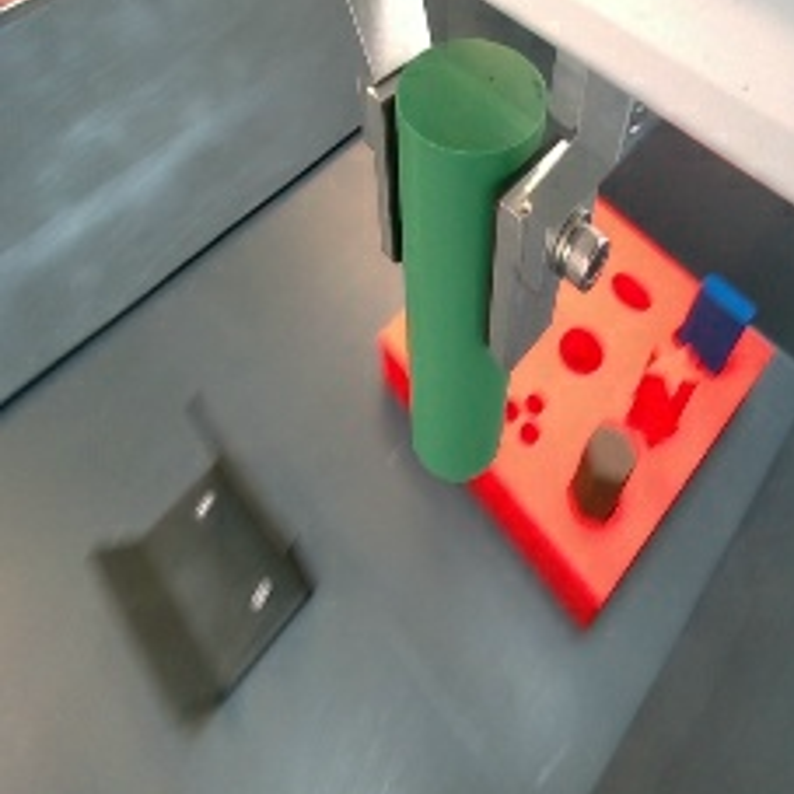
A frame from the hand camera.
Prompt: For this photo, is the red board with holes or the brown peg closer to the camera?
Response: Should be the brown peg.

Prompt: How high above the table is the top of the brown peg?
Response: It reaches 10.0 cm.

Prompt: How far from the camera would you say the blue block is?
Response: 40.2 cm from the camera.

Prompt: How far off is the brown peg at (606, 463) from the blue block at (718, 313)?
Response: Around 14.2 cm.

